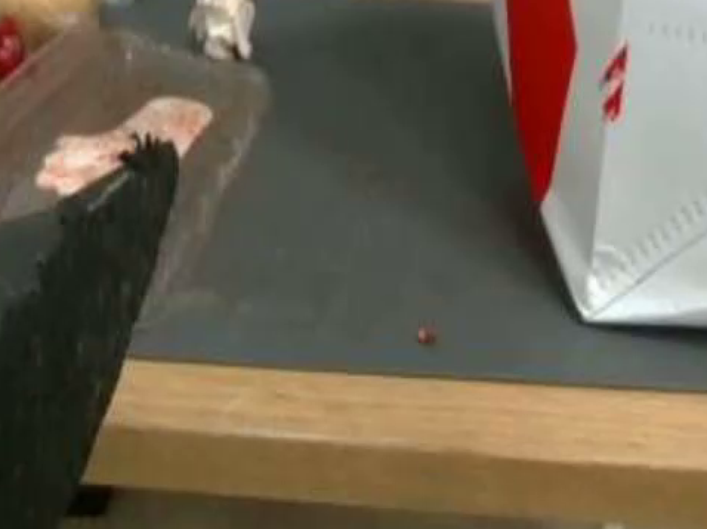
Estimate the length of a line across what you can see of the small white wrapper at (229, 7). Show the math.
Real size ≈ 4.1 cm
Edges: (193, 5), (254, 10)
Apparent size = √((254 - 193)² + (10 - 5)²) = 61 px
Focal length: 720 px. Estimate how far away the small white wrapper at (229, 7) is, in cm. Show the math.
Depth = focal length × real size / apparent size = 720 × 4.1 / 61 = 48.4 cm
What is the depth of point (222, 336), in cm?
28.6
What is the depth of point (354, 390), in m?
0.269
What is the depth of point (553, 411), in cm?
26.9
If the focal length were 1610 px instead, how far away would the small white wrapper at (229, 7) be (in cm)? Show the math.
Depth = focal length × real size / apparent size = 1610 × 4.1 / 61 = 108.2 cm
